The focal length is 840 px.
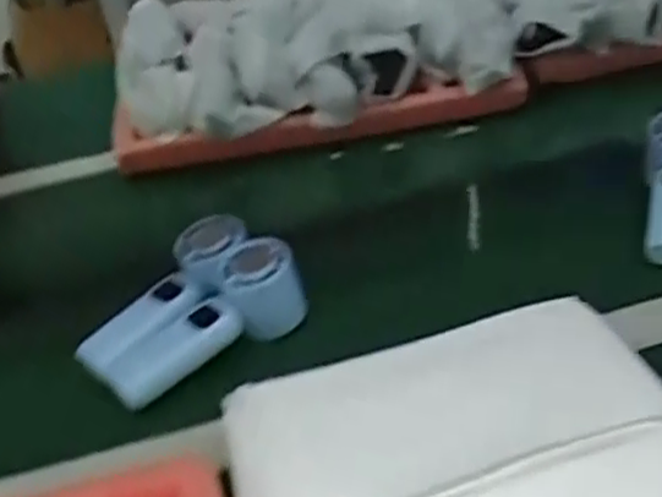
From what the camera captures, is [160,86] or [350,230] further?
[350,230]

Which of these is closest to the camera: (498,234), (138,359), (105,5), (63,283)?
(138,359)

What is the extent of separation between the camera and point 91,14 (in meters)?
2.217

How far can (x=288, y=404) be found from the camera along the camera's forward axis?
0.481m

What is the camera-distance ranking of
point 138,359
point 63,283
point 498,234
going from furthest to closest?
point 498,234, point 63,283, point 138,359

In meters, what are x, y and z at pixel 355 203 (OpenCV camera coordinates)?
(0.026, -0.048, 0.905)

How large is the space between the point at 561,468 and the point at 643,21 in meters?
0.712

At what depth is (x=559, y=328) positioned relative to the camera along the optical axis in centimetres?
50.8

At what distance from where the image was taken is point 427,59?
0.878m

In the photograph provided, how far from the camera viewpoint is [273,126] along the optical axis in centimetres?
81.1

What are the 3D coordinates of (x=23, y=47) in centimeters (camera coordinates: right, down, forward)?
(-91.2, -59.7, 248.3)

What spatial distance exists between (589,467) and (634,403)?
6.1cm

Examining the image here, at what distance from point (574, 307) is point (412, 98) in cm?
37.1

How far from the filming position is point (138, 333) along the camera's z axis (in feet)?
1.915

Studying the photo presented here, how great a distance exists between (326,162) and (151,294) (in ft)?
0.957

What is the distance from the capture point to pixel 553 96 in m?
0.900

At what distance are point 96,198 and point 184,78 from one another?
0.523 feet

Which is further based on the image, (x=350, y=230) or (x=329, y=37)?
(x=350, y=230)

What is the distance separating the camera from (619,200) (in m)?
0.845

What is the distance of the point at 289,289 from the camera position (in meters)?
0.585

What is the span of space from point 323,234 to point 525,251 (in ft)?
0.732

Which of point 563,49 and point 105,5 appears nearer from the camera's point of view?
point 563,49

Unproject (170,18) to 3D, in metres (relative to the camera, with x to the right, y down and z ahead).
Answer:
(-0.190, -0.272, 0.997)
